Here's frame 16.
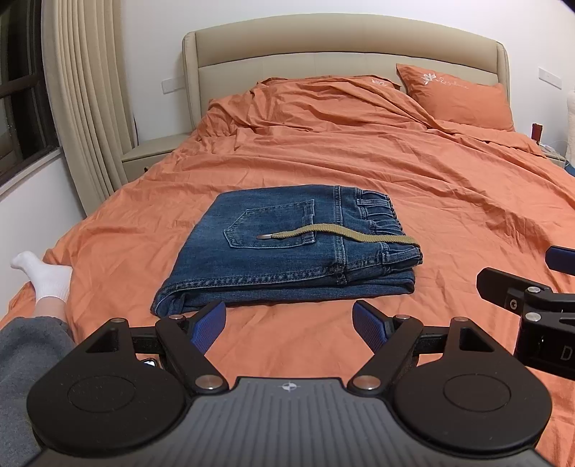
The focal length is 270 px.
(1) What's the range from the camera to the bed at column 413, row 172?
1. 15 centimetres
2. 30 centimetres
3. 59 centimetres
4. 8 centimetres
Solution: 3
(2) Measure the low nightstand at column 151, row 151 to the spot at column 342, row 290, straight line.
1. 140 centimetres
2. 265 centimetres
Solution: 1
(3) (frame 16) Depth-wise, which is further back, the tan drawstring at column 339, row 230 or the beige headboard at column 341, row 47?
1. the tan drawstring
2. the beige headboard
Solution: 2
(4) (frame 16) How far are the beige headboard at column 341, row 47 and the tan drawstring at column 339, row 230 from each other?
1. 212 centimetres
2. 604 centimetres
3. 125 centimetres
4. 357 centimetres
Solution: 3
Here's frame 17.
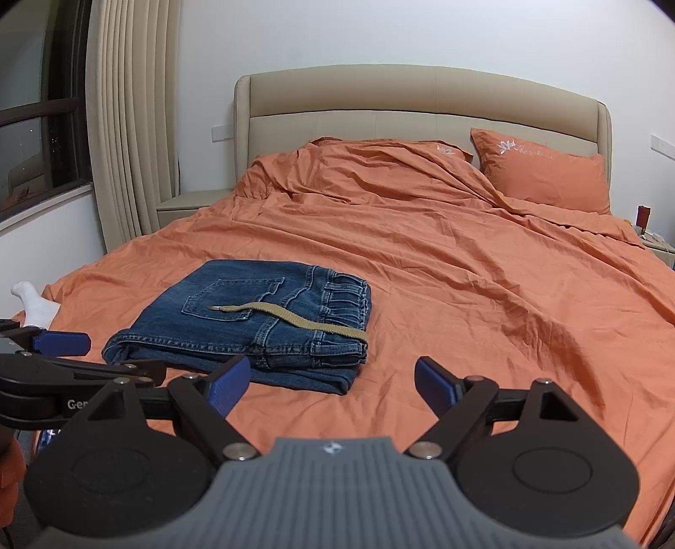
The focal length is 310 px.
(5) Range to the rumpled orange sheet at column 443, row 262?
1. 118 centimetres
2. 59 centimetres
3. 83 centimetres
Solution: 2
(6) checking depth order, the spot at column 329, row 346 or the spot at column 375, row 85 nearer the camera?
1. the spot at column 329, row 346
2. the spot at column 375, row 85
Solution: 1
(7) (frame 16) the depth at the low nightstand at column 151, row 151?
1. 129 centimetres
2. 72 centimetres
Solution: 1
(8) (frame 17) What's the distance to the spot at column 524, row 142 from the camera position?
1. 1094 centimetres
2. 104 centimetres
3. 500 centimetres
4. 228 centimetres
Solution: 2
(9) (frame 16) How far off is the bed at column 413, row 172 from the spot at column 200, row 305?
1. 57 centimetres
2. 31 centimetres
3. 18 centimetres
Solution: 1
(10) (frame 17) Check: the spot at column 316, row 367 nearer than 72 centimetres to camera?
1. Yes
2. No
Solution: 1
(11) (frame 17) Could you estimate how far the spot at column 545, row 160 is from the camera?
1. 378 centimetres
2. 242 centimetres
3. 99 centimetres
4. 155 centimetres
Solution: 3
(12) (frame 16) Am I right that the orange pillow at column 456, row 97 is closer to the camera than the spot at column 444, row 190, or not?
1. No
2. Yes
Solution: 1
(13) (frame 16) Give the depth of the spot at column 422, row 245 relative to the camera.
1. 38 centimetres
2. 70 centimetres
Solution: 1
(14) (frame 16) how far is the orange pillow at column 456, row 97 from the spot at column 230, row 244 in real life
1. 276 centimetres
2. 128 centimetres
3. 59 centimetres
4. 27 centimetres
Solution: 2
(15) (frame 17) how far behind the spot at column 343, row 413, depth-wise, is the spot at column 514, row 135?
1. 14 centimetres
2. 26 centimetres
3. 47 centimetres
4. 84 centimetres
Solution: 4
